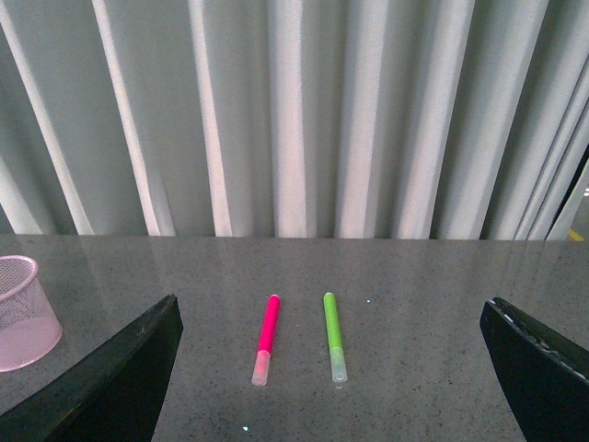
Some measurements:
Please tell me the depth of the surface at <299, 243> as seen from the camera. (in millimetres) A rough figure will do. Answer: 654 millimetres.
Do you think the surface at <200, 355> or the surface at <279, 61> is closer to the camera? Answer: The surface at <200, 355>.
How far would I have to move to get from the surface at <162, 345> to the surface at <98, 363> in a straight line, in millimetres? A rough figure will do. Answer: 17 millimetres.
